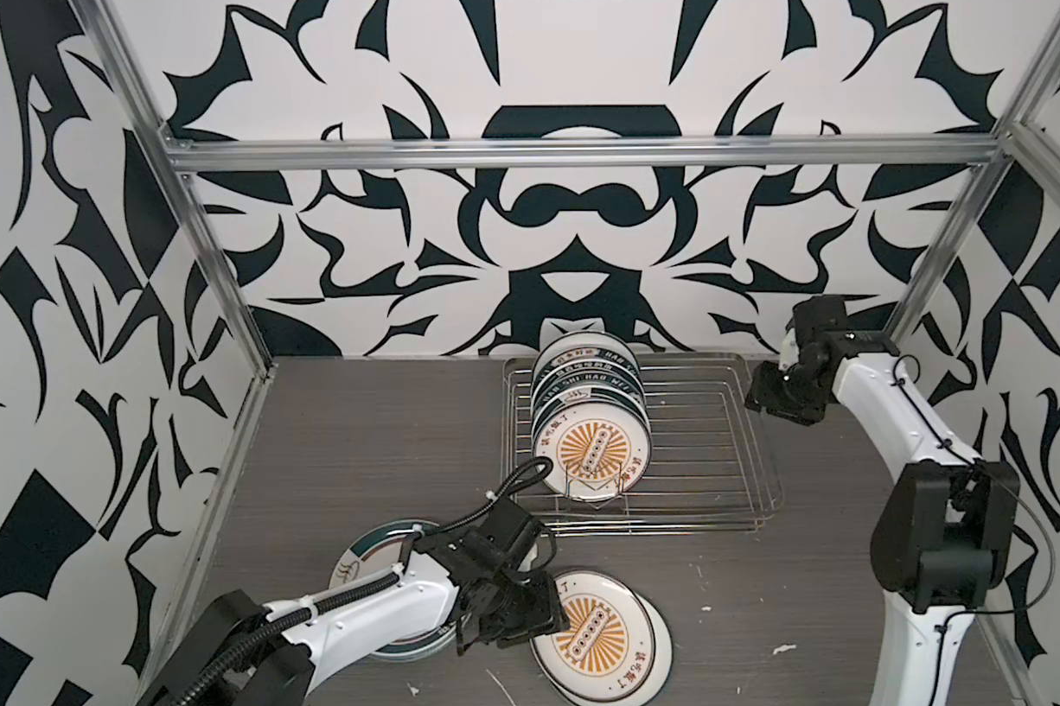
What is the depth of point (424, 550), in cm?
62.6
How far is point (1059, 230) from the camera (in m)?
0.86
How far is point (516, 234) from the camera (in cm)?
107.0
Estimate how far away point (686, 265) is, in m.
1.12
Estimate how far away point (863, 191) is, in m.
1.02
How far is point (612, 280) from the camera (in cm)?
114.2
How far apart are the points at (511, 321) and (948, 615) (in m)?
0.83
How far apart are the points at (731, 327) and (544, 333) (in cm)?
35.2
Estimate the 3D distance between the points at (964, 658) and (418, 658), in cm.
61.3
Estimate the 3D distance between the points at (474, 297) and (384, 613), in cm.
73.3
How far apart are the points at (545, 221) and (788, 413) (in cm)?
48.5
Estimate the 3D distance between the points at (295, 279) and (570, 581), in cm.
70.5
